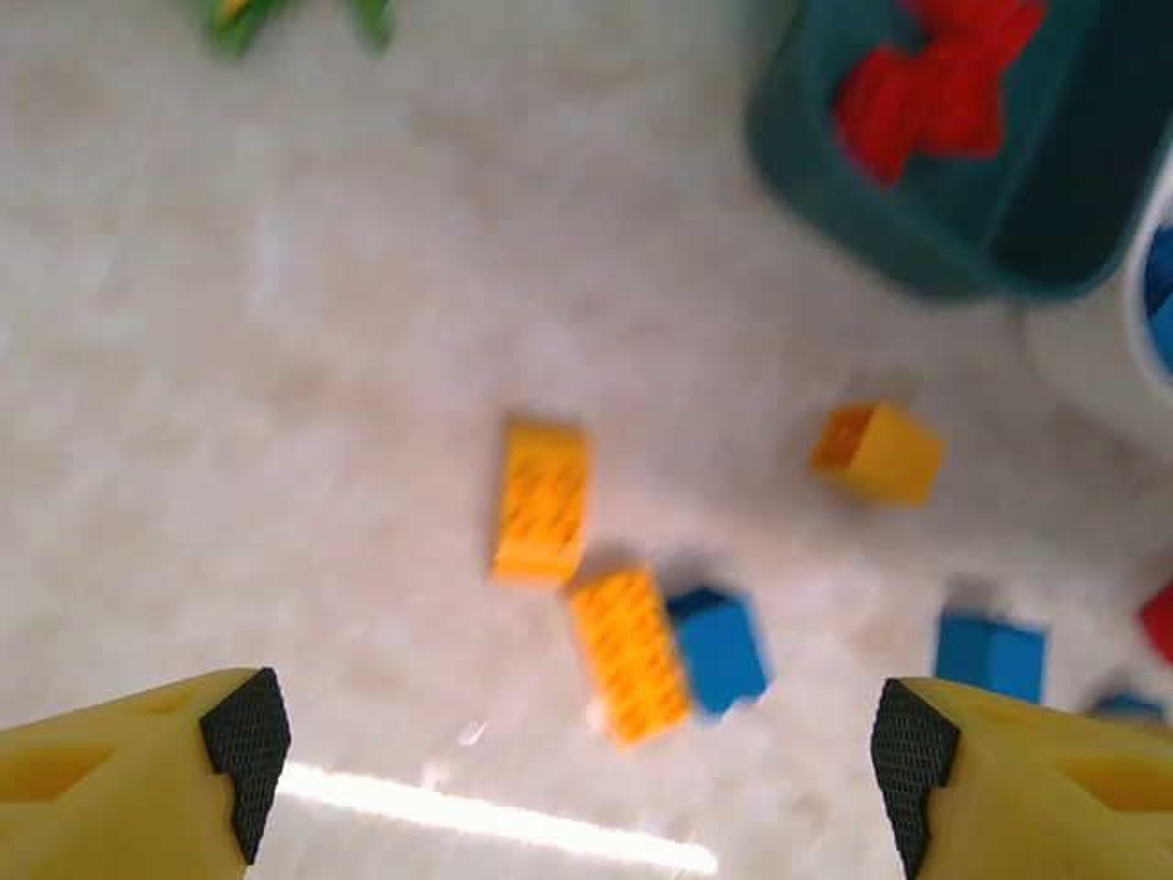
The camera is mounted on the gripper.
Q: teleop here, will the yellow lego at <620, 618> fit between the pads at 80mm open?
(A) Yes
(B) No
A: (A)
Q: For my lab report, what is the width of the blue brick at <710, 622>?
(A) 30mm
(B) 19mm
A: (A)
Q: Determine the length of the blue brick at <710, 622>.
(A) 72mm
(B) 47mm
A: (B)
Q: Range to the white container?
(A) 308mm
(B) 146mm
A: (A)
